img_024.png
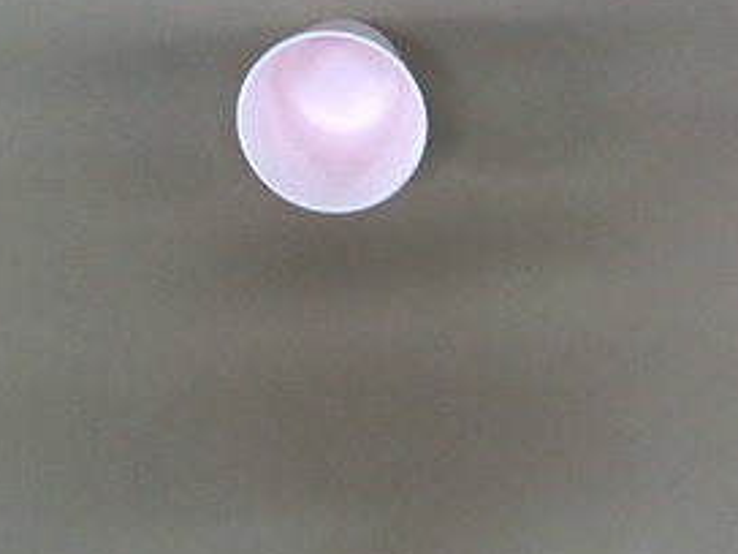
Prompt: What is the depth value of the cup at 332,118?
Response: ~0.502 meters

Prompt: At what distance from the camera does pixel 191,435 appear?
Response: ~0.585 meters

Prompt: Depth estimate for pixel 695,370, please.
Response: ~0.564 meters

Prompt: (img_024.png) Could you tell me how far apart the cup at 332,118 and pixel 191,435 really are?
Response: ~0.196 meters

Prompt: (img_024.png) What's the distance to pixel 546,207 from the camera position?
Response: ~0.527 meters

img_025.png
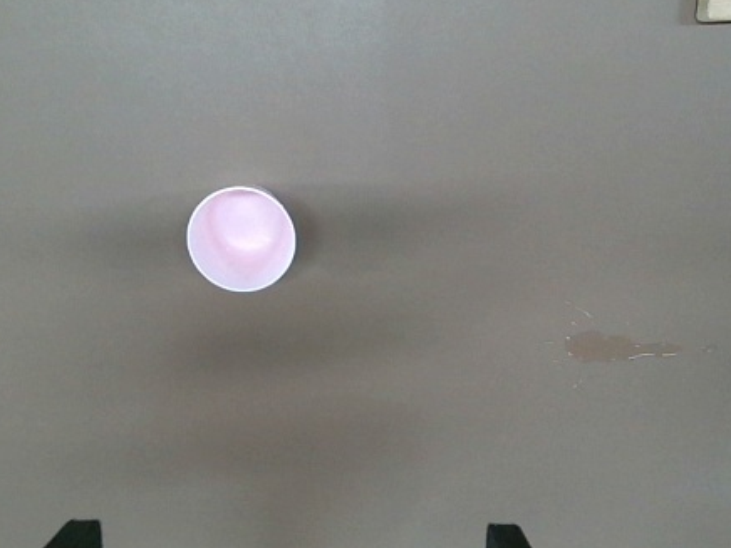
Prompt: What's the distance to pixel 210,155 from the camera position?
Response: ~0.519 meters

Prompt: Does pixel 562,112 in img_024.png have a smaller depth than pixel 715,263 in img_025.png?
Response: Yes

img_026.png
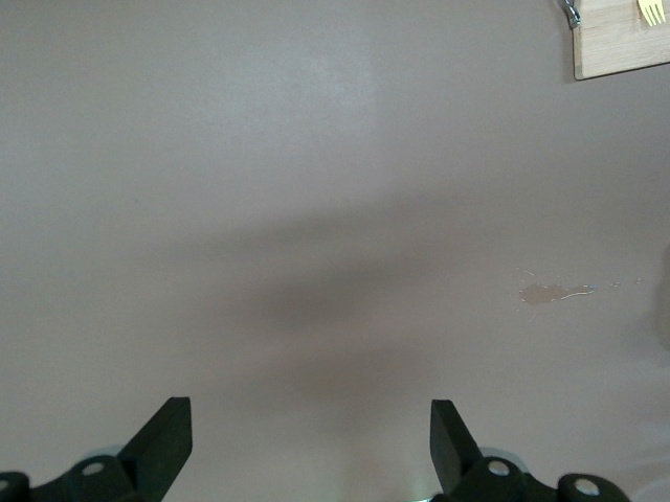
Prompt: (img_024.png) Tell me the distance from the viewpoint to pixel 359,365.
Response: ~0.566 meters

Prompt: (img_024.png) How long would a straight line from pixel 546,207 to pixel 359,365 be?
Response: ~0.131 meters

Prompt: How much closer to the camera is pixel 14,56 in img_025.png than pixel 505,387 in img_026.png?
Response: 0.138 meters

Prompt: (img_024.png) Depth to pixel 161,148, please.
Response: ~0.519 meters

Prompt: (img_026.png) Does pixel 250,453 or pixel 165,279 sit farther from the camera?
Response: Pixel 250,453

